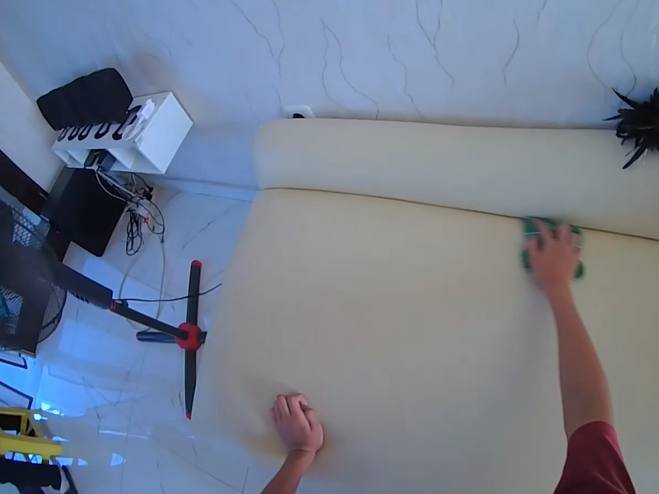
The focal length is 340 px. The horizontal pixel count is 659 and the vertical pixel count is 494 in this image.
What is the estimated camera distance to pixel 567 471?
24.4 centimetres

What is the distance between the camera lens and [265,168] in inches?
34.14

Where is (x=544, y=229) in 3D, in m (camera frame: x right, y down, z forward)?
(0.411, -0.029, 0.558)

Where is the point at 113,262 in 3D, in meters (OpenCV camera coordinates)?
(-1.094, 0.090, 1.445)

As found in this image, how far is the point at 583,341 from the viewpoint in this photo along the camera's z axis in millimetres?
376

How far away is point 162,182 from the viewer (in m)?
1.466

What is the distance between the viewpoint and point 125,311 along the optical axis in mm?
855

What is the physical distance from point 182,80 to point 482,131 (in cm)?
80.1

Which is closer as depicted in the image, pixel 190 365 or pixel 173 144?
pixel 173 144

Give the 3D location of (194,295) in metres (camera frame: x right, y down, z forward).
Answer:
(-0.526, 0.188, 1.226)

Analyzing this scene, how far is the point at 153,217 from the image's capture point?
1417 millimetres

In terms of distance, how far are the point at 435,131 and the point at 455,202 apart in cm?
17.0

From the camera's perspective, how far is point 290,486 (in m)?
0.476

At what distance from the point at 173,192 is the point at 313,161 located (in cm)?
96.2

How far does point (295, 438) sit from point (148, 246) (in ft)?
3.925

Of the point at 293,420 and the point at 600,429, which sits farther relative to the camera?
the point at 293,420

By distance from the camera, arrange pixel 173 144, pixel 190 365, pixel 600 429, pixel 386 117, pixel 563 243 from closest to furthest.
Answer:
pixel 600 429 < pixel 563 243 < pixel 386 117 < pixel 173 144 < pixel 190 365

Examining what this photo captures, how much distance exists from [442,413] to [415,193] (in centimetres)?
47.4

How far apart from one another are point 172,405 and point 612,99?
1.604 meters

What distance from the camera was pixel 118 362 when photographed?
1.175 metres

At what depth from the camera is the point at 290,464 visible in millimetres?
516

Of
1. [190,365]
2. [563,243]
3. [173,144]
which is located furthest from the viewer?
[190,365]
